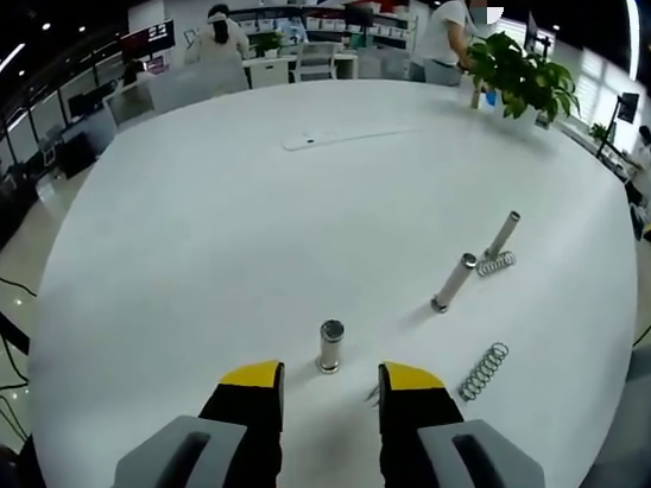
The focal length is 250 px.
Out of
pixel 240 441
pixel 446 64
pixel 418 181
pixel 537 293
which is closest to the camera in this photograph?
pixel 240 441

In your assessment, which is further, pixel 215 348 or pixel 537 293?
pixel 537 293

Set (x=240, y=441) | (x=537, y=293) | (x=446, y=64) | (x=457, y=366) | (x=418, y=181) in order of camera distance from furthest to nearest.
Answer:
(x=446, y=64) → (x=418, y=181) → (x=537, y=293) → (x=457, y=366) → (x=240, y=441)

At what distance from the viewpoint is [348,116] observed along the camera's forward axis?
19.74 inches

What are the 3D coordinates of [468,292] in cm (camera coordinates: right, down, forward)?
(12.7, 4.3, 19.5)

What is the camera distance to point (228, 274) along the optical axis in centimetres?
20.9

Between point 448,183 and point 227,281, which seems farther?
point 448,183

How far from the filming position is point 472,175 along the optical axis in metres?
0.344

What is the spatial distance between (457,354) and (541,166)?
0.578m

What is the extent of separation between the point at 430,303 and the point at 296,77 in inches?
115.79

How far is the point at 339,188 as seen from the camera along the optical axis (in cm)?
30.0

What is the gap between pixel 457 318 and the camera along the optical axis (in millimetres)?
178

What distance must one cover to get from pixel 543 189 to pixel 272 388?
53.9 cm

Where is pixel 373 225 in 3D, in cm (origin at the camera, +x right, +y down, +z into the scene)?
(4.9, -2.0, 25.4)

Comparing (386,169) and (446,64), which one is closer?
(386,169)

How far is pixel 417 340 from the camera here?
0.549 ft

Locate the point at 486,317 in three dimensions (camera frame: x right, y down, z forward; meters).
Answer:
(0.137, 0.063, 0.176)

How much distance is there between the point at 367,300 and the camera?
192mm

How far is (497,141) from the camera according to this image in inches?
19.38

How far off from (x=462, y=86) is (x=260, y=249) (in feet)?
3.053

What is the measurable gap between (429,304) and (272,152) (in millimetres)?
315

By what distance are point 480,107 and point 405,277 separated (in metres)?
1.029

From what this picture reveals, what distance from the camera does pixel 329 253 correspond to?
22.7 cm
